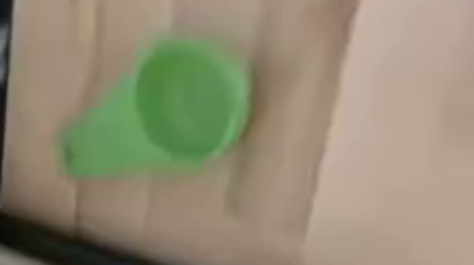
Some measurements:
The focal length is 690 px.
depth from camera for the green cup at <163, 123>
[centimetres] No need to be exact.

about 34 cm

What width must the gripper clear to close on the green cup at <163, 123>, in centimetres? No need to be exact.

about 6 cm

